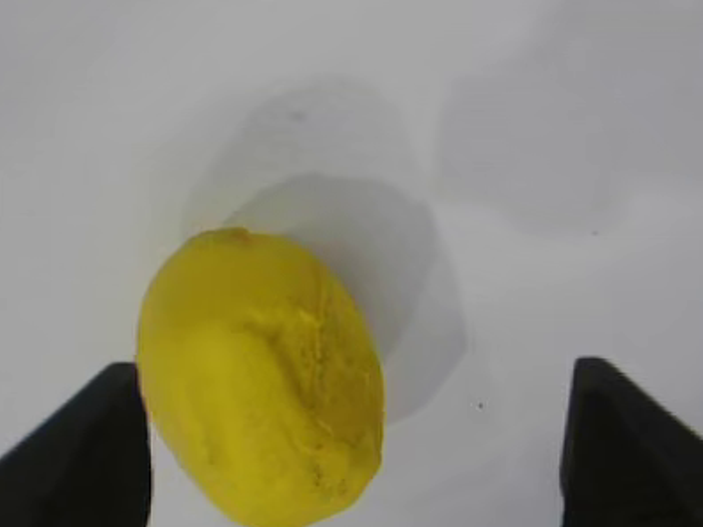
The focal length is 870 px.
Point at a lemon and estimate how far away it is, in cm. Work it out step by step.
Position in the image: (258, 359)
Edges: (192, 238), (330, 514)
Apparent size = sqrt((330 - 192)^2 + (514 - 238)^2) = 309 px
Physical size ≈ 6.9 cm
Depth = focal length * physical size / apparent size = 870 * 6.9 / 309 = 19.4 cm
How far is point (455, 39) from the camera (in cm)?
21.6
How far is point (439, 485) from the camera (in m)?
0.25
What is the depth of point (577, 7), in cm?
21.9
